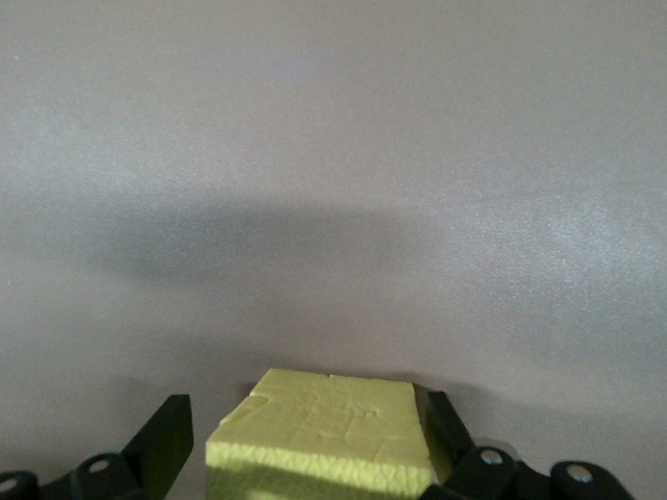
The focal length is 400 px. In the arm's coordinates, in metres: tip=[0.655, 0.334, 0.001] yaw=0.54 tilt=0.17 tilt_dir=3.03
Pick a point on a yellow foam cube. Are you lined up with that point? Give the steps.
Yellow foam cube: at (314, 436)
Going straight down, the gripper lands at: (309, 398)
Error right in the image ≈ 0.011 m
Error up in the image ≈ 0.007 m (measured parallel to the ground, though from here the point appears below the landing spot)
Image right, in the arm's axes = (cos(yaw), sin(yaw)) = (cos(0.54), sin(0.54)) = (0.858, 0.514)
Image up, in the arm's axes = (-sin(yaw), cos(yaw)) = (-0.514, 0.858)
Move = error right × image right + error up × image up = 0.011 × (0.858, 0.514) + 0.007 × (-0.514, 0.858) = (0.006, 0.012) m
Target = tip + move = (0.655, 0.334) + (0.006, 0.012) = (0.661, 0.346) m
Distance to move = √(0.006² + 0.012²) = 0.013 m
Lined up (within 0.02 m)? 0.013 < 0.02, so yes
